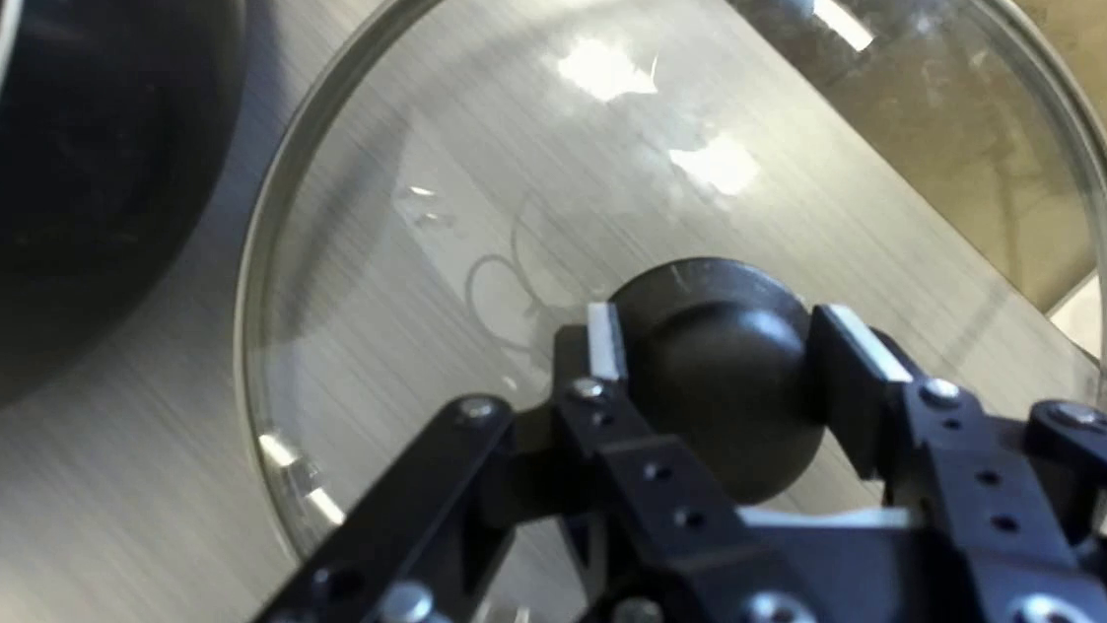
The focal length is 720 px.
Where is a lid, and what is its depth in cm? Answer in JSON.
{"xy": [752, 89], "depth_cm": 21.3}
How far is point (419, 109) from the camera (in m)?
0.215
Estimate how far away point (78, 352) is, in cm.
19.8
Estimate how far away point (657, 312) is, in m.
0.154
